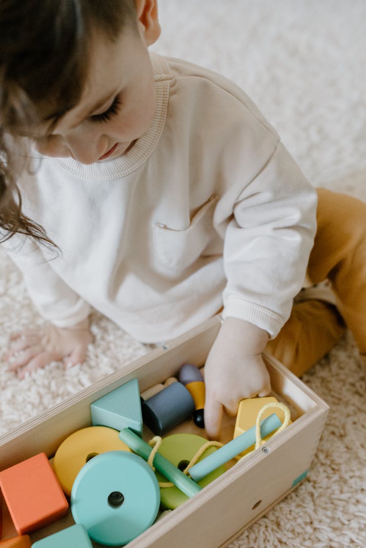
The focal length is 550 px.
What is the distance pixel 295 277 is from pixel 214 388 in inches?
6.7

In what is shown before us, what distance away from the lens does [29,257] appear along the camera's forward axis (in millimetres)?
774

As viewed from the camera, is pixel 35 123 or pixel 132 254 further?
pixel 132 254

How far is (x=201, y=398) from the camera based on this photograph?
0.69m

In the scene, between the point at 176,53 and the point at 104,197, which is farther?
the point at 176,53

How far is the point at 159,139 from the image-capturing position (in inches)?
24.1

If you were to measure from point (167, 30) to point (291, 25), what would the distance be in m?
0.34

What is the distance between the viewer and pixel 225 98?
612 millimetres

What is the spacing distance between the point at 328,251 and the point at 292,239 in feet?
0.45

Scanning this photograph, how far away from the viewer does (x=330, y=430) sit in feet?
2.49

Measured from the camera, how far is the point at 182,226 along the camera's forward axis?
68 centimetres

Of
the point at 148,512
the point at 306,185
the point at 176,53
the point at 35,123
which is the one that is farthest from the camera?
the point at 176,53

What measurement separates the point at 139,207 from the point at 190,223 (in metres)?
0.07

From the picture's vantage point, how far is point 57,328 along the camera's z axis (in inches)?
34.5

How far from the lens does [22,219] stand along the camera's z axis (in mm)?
601

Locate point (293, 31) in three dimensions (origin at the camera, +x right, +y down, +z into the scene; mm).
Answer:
(301, -658, 1498)

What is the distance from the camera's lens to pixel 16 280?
3.18ft

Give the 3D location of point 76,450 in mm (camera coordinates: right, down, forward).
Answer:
(-118, 197, 610)

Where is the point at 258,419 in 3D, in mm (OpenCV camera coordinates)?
(83, 159, 600)

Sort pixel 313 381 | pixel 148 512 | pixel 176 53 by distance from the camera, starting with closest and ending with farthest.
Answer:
pixel 148 512 < pixel 313 381 < pixel 176 53

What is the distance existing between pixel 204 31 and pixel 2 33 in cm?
126

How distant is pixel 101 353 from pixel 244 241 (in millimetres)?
317

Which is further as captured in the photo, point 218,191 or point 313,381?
point 313,381
